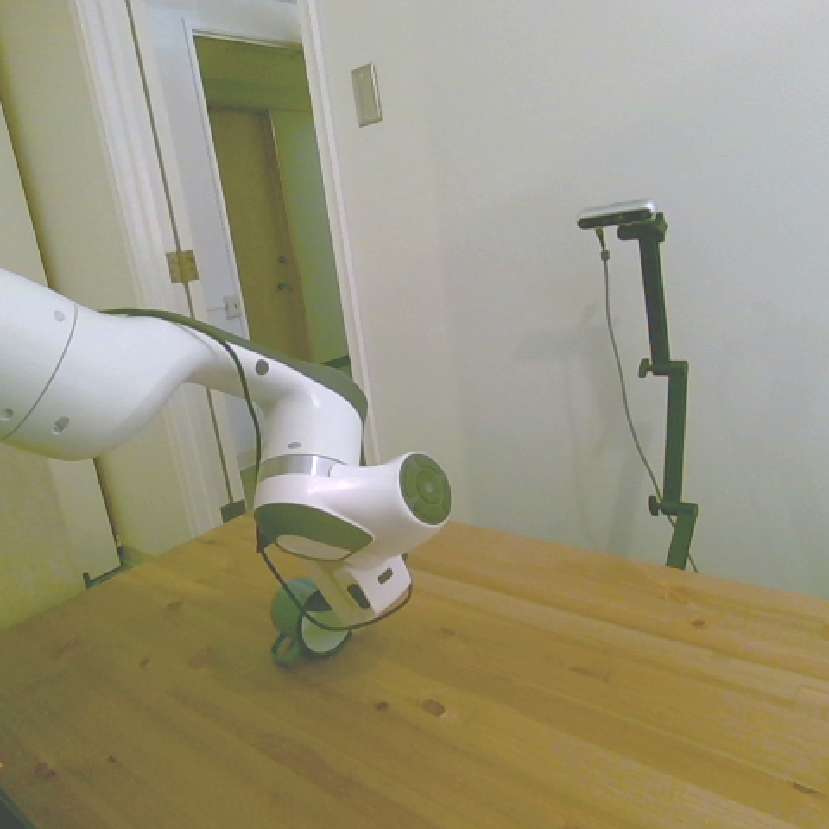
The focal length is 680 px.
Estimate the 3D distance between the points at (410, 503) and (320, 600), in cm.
28.0
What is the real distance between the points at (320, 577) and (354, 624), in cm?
6.6
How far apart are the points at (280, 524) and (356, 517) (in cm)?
6.7
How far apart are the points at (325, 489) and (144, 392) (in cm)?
18.2
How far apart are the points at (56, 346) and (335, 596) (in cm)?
44.9
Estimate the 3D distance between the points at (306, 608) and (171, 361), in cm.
44.2
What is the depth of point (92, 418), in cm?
45.5
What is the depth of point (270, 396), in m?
0.639
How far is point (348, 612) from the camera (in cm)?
77.2
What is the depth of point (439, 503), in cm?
62.2
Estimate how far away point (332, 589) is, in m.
0.774
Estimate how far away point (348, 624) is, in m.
0.782
